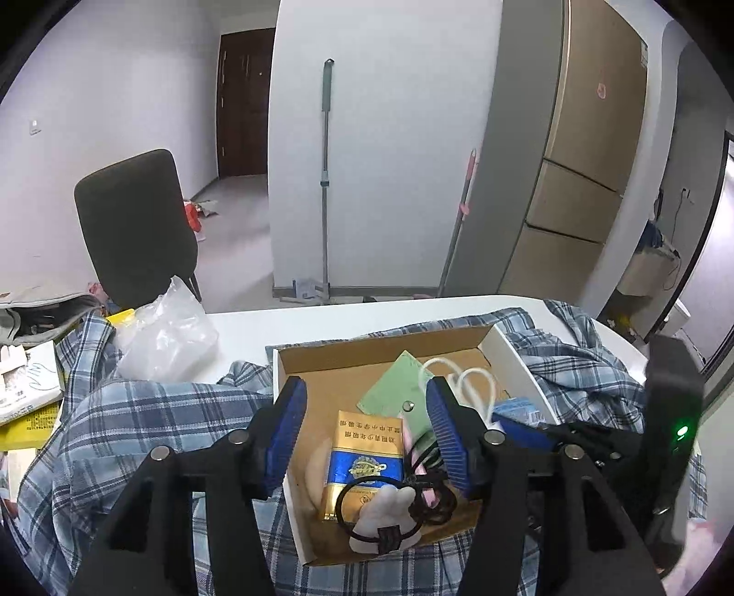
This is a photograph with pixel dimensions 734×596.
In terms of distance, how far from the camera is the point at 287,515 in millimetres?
171

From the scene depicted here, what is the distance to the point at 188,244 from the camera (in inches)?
33.81

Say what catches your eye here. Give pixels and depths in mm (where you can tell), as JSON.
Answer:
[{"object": "gold-and-blue packet", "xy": [367, 458], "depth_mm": 180}, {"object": "dark chair", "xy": [137, 229], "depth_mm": 609}, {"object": "black hair tie", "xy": [367, 518]}, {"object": "white table", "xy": [320, 321], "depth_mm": 350}, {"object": "green pouch", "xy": [394, 390], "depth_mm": 250}, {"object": "crumpled clear plastic bag", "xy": [169, 334]}]

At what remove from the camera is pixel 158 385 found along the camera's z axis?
17.9 cm

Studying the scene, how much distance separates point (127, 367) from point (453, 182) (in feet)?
4.459

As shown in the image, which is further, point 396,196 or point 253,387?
point 396,196

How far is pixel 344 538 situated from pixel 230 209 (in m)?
2.934

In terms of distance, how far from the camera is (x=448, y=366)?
30.0cm

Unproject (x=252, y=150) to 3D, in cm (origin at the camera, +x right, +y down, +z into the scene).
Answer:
(-151.1, -210.1, 305.9)

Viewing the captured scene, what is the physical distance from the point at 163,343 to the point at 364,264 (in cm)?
125.4

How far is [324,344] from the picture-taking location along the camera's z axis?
25.2 centimetres

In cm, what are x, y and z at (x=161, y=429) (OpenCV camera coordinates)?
(-15.8, 9.2, 16.0)

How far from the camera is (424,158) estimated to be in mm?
1112

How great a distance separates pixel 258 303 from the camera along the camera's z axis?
59.58 inches

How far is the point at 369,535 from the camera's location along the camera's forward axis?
125 millimetres

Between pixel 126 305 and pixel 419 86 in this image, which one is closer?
pixel 126 305

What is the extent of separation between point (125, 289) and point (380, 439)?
929mm

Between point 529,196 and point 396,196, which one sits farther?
point 396,196
